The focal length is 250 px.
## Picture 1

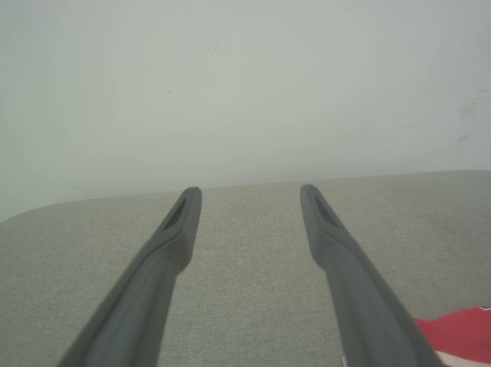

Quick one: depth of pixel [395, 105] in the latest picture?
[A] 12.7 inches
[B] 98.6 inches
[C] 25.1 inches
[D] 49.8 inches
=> C
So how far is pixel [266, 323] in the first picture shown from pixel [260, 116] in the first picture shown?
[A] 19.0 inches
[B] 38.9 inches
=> A
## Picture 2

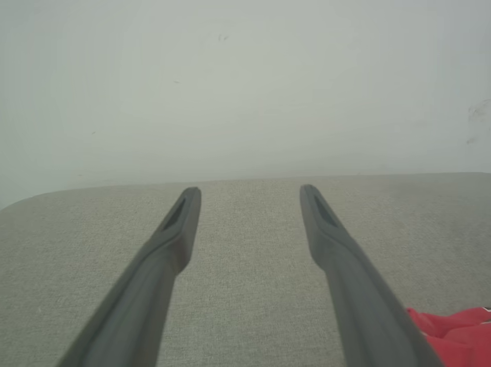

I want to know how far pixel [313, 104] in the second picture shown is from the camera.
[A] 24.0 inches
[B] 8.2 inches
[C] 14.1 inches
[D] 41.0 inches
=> A
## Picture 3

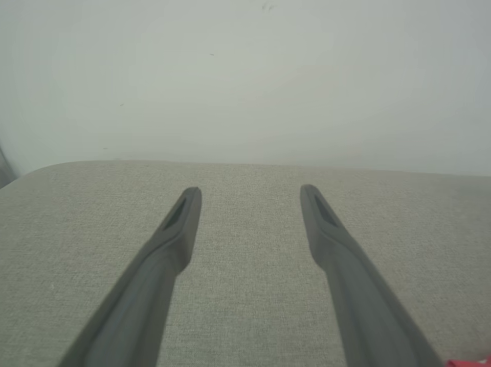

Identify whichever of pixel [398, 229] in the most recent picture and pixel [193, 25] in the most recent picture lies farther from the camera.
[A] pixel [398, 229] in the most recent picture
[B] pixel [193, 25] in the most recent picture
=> B
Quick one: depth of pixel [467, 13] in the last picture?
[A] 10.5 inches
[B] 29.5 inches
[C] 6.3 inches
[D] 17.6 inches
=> D
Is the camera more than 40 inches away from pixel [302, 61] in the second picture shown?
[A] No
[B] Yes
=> A
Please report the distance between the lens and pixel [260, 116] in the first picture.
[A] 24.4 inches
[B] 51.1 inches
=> A
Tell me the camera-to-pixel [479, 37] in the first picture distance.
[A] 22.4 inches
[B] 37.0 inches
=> A
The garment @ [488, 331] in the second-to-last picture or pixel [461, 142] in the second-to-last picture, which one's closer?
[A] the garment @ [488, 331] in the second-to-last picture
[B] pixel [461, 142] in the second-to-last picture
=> A
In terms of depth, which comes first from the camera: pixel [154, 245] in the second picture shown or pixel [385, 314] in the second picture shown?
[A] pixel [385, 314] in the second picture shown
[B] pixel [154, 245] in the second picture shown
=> A
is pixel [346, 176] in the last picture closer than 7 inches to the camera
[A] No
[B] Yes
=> A
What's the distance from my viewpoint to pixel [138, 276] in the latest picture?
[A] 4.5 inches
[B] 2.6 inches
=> B
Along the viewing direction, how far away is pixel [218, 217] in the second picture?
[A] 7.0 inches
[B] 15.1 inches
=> B
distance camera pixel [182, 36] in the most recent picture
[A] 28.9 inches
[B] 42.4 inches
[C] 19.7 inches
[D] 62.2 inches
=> C
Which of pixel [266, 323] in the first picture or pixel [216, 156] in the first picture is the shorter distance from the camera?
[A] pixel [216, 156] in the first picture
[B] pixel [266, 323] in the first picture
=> B
